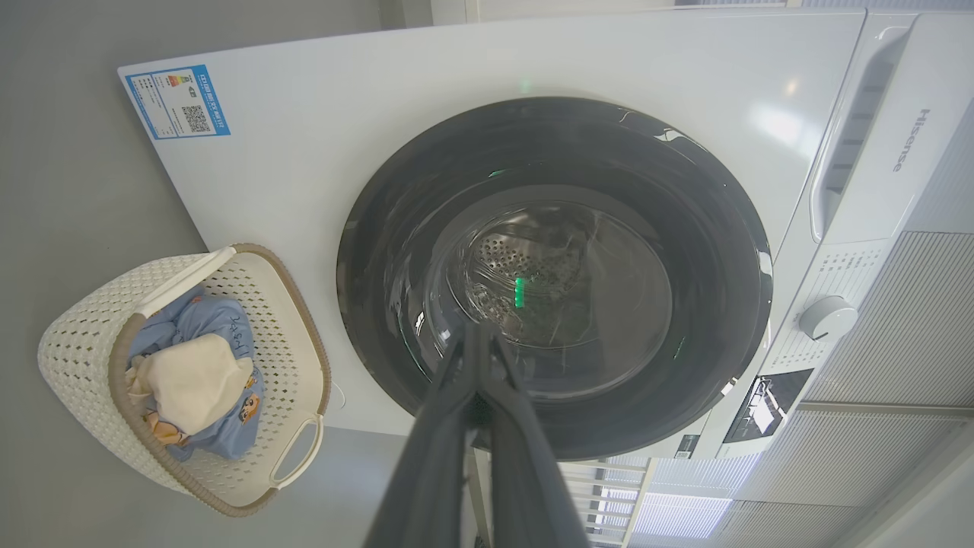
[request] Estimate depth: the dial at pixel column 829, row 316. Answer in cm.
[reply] 38.9 cm
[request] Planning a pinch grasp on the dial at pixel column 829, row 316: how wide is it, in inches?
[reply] 2.1 in
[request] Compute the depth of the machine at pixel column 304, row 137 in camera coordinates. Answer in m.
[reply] 0.364 m
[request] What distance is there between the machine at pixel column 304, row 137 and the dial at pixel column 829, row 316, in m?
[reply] 0.578 m
